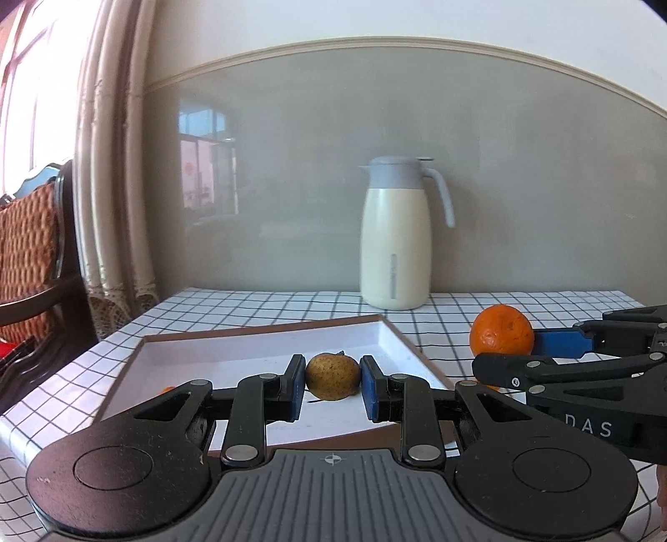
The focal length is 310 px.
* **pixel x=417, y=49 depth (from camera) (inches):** 20.1
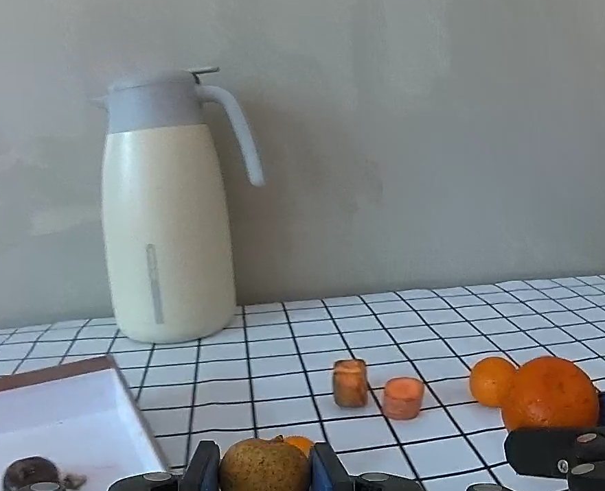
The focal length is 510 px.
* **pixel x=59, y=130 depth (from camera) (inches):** 22.0
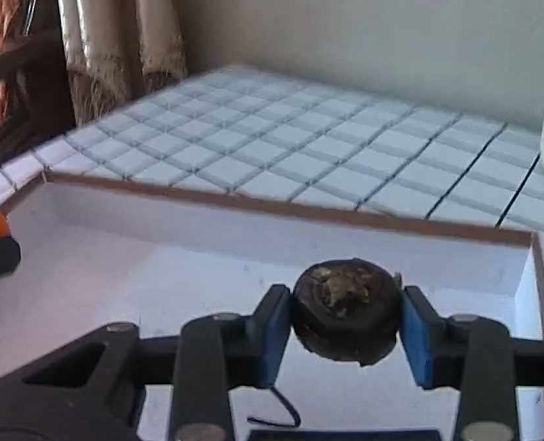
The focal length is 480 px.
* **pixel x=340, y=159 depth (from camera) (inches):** 16.0
